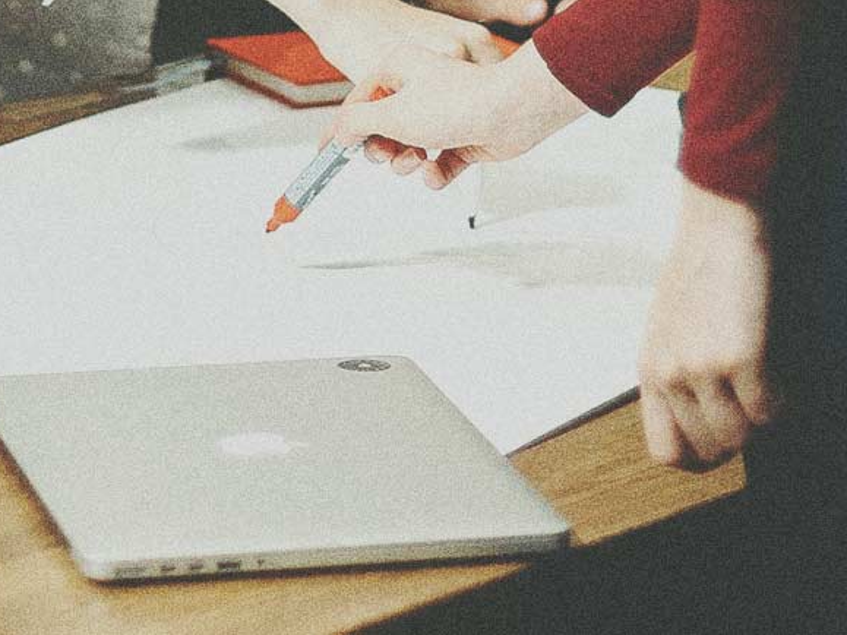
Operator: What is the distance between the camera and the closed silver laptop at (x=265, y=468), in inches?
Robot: About 61.4 inches from the camera.
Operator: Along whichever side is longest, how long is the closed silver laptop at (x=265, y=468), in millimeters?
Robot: Approximately 340 millimeters.
